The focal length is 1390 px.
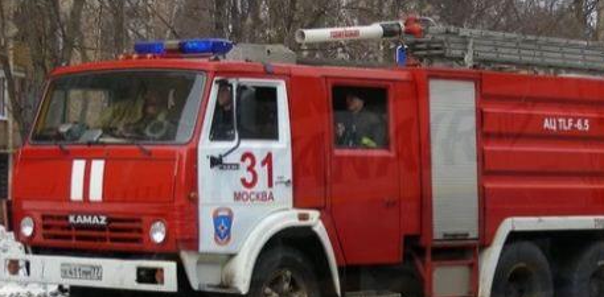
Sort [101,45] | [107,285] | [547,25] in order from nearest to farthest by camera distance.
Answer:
[107,285] → [101,45] → [547,25]

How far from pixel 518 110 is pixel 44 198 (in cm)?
497

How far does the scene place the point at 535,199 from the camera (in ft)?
46.6

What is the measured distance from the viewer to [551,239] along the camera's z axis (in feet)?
48.6

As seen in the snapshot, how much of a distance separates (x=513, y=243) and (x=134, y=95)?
14.4 feet

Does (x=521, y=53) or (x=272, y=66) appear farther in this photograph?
(x=521, y=53)

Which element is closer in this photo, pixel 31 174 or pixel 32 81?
pixel 31 174

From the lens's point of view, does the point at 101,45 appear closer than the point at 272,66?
No

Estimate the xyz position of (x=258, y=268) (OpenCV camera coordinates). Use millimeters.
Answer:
(-373, 1029, 11924)

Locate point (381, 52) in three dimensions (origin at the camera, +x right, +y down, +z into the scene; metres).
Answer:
(1.09, -1.32, 19.14)

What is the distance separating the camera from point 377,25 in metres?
14.1

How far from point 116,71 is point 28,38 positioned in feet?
27.3

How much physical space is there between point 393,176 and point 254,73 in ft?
5.90

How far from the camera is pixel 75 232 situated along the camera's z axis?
1199cm

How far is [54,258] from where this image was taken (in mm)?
12048

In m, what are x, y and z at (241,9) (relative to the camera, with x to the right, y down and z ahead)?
(-0.87, -2.00, 20.12)

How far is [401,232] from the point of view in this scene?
13077mm

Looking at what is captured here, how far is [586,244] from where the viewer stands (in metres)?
15.0

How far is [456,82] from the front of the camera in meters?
13.7

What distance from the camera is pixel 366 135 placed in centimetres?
1296

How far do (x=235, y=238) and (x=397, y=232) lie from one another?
77.4 inches

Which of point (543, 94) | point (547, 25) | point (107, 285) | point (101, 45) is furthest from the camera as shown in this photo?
point (547, 25)

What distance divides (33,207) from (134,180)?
119 centimetres
